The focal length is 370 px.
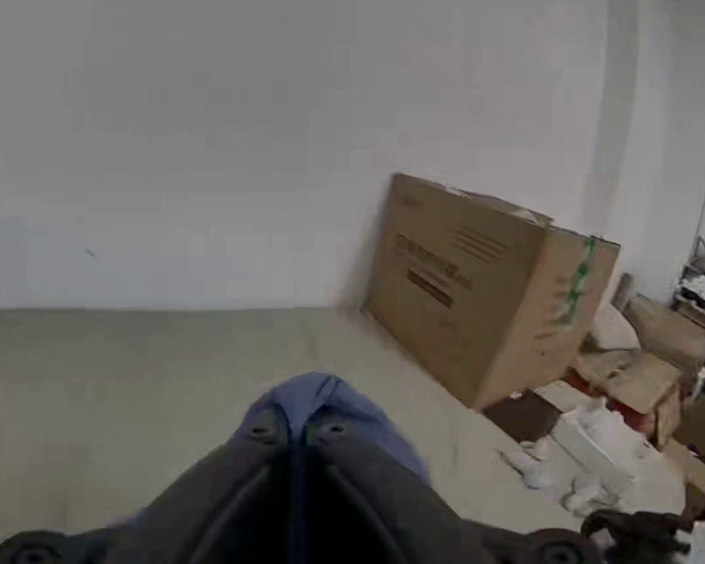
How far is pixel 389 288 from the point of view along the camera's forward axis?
1.20 m

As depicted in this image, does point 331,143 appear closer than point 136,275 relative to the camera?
No

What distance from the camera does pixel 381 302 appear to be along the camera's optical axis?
48.30 inches

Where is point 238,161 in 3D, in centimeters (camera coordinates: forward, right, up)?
(97.2, -31.5, 34.0)

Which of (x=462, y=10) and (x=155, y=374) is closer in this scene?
(x=155, y=374)

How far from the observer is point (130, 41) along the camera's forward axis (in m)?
0.68

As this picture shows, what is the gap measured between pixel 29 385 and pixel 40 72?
75.2cm

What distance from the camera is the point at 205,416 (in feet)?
2.24

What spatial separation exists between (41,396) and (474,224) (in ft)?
3.49

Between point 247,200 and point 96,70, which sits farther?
point 247,200

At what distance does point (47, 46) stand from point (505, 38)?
1.60m

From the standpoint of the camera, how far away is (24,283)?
761 mm

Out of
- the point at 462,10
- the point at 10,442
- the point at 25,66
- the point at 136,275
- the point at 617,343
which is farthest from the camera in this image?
the point at 617,343

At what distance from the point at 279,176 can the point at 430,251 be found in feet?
1.62

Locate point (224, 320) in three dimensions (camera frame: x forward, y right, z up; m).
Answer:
(1.048, -0.376, -0.118)

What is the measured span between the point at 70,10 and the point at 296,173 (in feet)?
2.63

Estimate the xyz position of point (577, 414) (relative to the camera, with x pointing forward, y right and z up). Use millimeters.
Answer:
(872, 623, -363)

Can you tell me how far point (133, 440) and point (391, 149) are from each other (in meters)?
1.13

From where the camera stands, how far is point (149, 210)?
89.4 cm

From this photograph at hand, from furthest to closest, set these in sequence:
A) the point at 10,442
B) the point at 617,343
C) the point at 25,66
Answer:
the point at 617,343 > the point at 25,66 > the point at 10,442

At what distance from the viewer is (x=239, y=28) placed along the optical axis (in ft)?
2.64

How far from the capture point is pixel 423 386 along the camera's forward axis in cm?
100.7

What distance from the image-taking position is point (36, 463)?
417 mm
